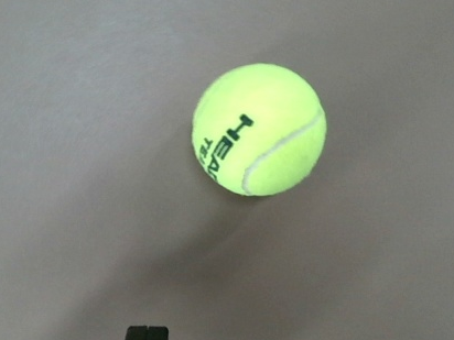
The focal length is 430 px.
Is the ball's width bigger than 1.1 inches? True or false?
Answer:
true
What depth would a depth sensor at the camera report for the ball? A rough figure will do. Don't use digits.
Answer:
seven inches
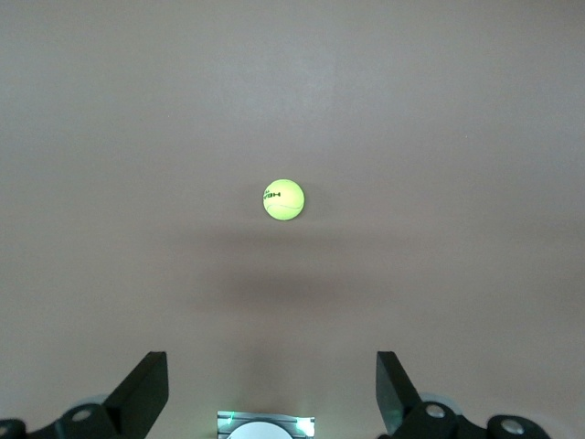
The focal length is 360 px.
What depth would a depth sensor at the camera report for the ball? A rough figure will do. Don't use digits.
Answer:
twenty-two inches
